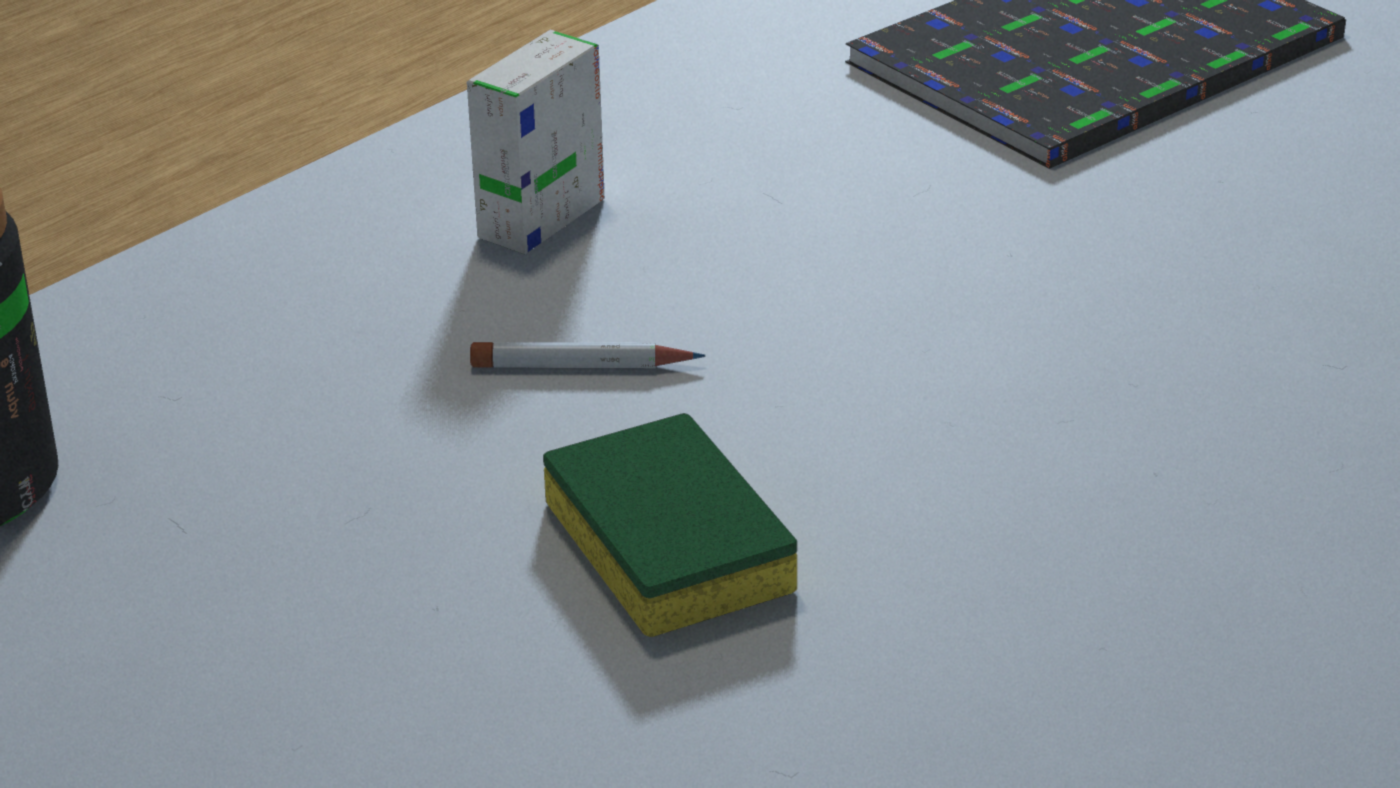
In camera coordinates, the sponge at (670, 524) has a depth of 3.7 feet.
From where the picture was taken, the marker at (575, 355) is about 4.1 feet away.
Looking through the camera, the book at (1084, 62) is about 4.9 feet away.
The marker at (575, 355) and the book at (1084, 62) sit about 1.3 feet from each other.
